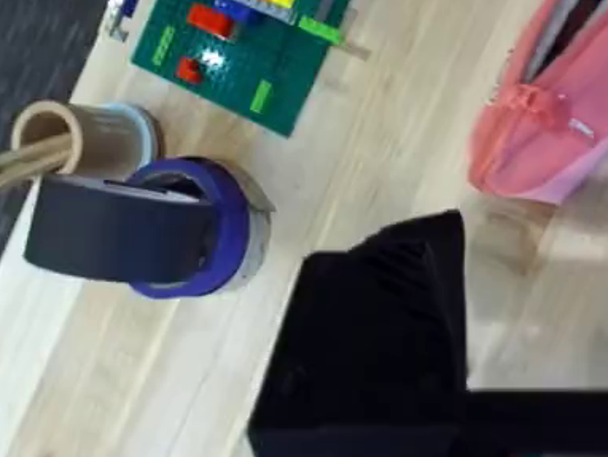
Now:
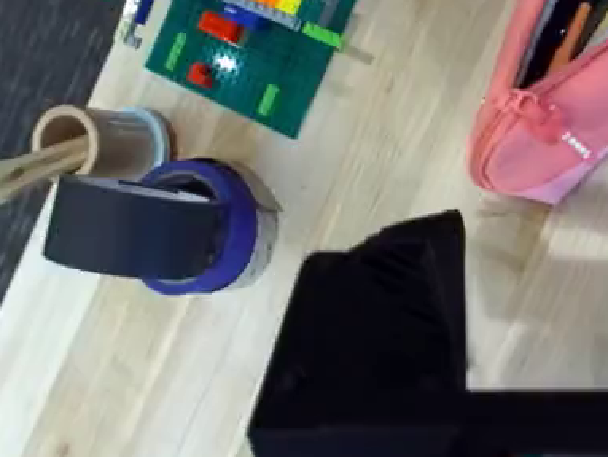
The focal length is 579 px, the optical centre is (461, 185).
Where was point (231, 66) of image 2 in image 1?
[222, 61]
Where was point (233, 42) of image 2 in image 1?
[223, 36]
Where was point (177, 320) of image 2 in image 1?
[165, 325]
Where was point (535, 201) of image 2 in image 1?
[537, 201]
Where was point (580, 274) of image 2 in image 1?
[584, 277]
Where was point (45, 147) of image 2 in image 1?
[25, 144]
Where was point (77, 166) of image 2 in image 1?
[59, 165]
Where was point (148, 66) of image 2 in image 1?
[135, 60]
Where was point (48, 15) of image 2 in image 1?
[27, 8]
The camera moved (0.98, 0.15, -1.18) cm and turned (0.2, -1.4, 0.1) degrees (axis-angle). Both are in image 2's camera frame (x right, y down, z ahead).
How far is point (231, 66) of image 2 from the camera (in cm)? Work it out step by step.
Same point in image 1: (222, 61)
Lens distortion: small
With the camera's turn undone = (222, 61) rotated by (-0.2, 1.4, -0.1) degrees = (238, 65)
Disparity in x = 238 - 231 = 7 px, too small to triangulate
Depth by eye ≈ 46.5 cm
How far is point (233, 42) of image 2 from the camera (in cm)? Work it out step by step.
Same point in image 1: (223, 36)
Lens distortion: small
With the camera's turn undone = (223, 36) rotated by (-0.2, 1.4, -0.1) degrees = (239, 40)
Disparity in x = 239 - 233 = 6 px, too small to triangulate
Depth by eye ≈ 44.7 cm
